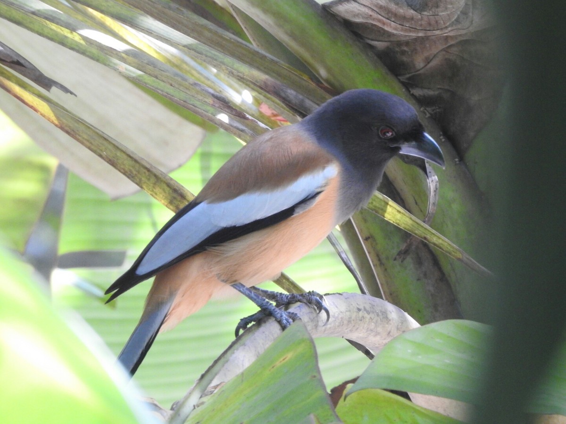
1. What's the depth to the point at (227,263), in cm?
48.1
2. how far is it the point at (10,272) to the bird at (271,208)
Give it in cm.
27.5
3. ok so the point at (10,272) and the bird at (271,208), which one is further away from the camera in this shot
bird at (271,208)
